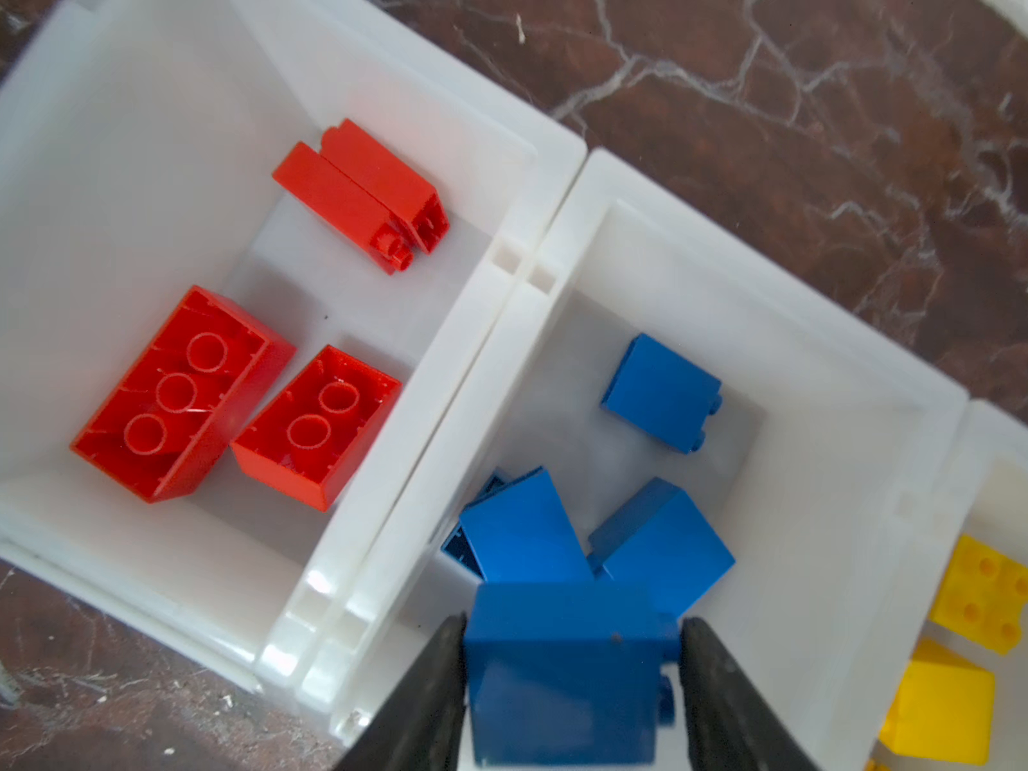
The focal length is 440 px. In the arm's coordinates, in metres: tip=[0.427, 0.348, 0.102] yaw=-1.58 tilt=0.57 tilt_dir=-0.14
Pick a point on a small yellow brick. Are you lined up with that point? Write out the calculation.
Small yellow brick: at (989, 587)
Spot straight below the gripper: (563, 636)
Gap right in the picture ≈ 0.156 m
Gap up in the picture ≈ -0.012 m, after correcting for the viewing angle (in raw pixels, the point is above the landing spot)
Picture right, in the arm's axes = (cos(yaw), sin(yaw)) = (cos(-1.58), sin(-1.58)) = (-0.009, -1.000)
Picture up, in the arm's axes = (-sin(yaw), cos(yaw)) = (1.000, -0.009)
Move = gap right * picture right + gap up * picture up = 0.156 * (-0.009, -1.000) + (-0.012) * (1.000, -0.009) = (-0.013, -0.156) m
Target = tip + move = (0.427, 0.348) + (-0.013, -0.156) = (0.414, 0.192) m
Distance to move = sqrt((-0.013)^2 + (-0.156)^2) = 0.157 m
Lined up (within 0.02 m)? 0.157 >= 0.02, so no
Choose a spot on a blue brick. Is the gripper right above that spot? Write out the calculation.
Blue brick: at (663, 394)
Spot straight below the gripper: (563, 636)
Gap right in the picture ≈ 0.045 m
Gap up in the picture ≈ 0.054 m
Picture right, in the arm's axes = (cos(yaw), sin(yaw)) = (cos(-1.58), sin(-1.58)) = (-0.009, -1.000)
Picture up, in the arm's axes = (-sin(yaw), cos(yaw)) = (1.000, -0.009)
Move = gap right * picture right + gap up * picture up = 0.045 * (-0.009, -1.000) + 0.054 * (1.000, -0.009) = (0.054, -0.045) m
Target = tip + move = (0.427, 0.348) + (0.054, -0.045) = (0.481, 0.303) m
Distance to move = sqrt(0.054^2 + (-0.045)^2) = 0.070 m
Lined up (within 0.02 m)? 0.070 >= 0.02, so no
